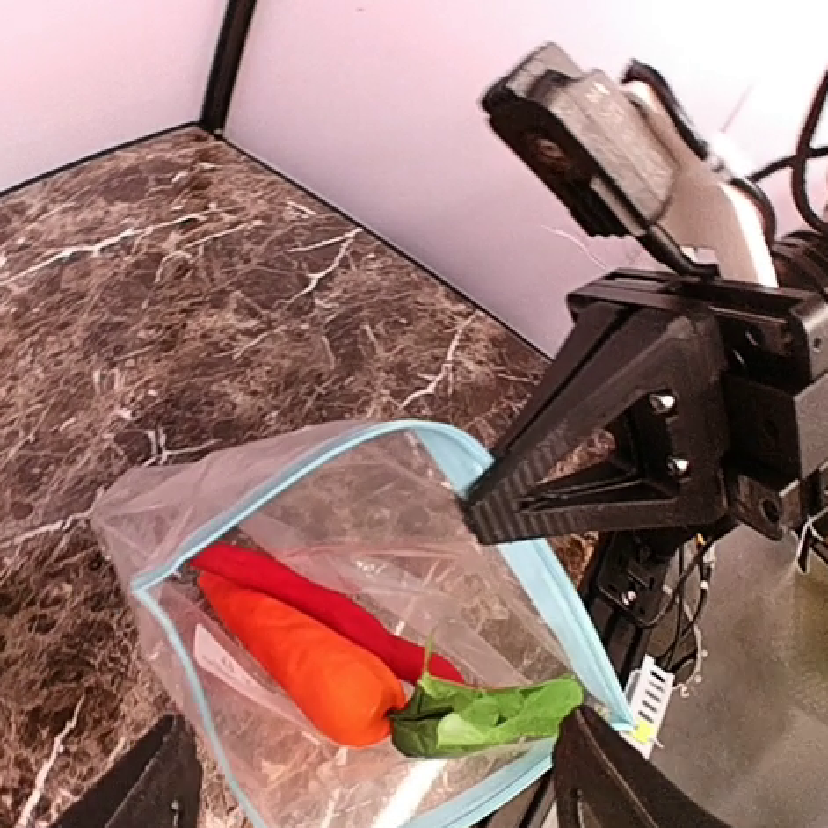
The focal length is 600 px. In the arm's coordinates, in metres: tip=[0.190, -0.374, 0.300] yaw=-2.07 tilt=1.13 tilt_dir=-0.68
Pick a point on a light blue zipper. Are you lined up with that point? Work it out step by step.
Light blue zipper: at (459, 456)
Spot straight below the gripper: (207, 801)
Error right in the image ~ 0.033 m
Error up in the image ~ 0.082 m
Image right, in the arm's axes = (cos(yaw), sin(yaw)) = (cos(-2.07), sin(-2.07)) = (-0.479, -0.878)
Image up, in the arm's axes = (-sin(yaw), cos(yaw)) = (0.878, -0.479)
Move = error right * image right + error up * image up = 0.033 * (-0.479, -0.878) + 0.082 * (0.878, -0.479) = (0.056, -0.068) m
Goal = tip + move = (0.190, -0.374) + (0.056, -0.068) = (0.246, -0.442) m
Distance to move = sqrt(0.056**2 + (-0.068)**2) = 0.088 m
Lined up (within 0.02 m)? 0.088 >= 0.02, so no
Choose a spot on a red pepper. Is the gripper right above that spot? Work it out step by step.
Red pepper: at (252, 570)
Spot straight below the gripper: (207, 801)
Error right in the image ~ 0.008 m
Error up in the image ~ 0.133 m
Image right, in the arm's axes = (cos(yaw), sin(yaw)) = (cos(-2.07), sin(-2.07)) = (-0.479, -0.878)
Image up, in the arm's axes = (-sin(yaw), cos(yaw)) = (0.878, -0.479)
Move = error right * image right + error up * image up = 0.008 * (-0.479, -0.878) + 0.133 * (0.878, -0.479) = (0.113, -0.071) m
Goal = tip + move = (0.190, -0.374) + (0.113, -0.071) = (0.303, -0.445) m
Distance to move = sqrt(0.113**2 + (-0.071)**2) = 0.133 m
Lined up (within 0.02 m)? 0.133 >= 0.02, so no
